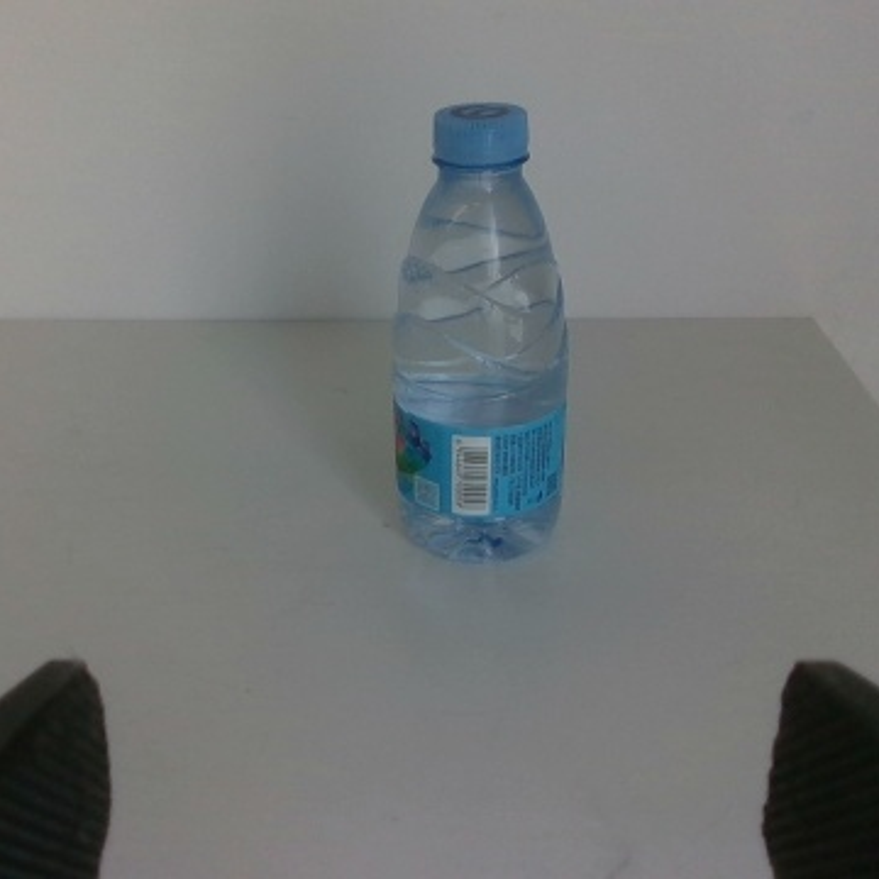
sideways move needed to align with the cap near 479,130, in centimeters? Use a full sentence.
Lining my fingers up with the cap near 479,130 takes a sideways move of 2.3 centimeters right.

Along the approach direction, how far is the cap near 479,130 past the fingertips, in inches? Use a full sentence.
The cap near 479,130 lies ahead of the gripper tips, along the gripper axis, by 10.2 inches.

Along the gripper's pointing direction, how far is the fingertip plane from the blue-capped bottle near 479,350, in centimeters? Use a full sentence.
Projected onto the approach axis, the distance from the fingertips to the blue-capped bottle near 479,350 comes to 25.6 centimeters.

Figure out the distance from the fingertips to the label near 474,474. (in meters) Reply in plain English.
Straight-line range from the fingertips to the label near 474,474: 0.269 meters.

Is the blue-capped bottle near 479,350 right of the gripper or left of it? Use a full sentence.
In the photo, the blue-capped bottle near 479,350 is found to the right of the gripper.

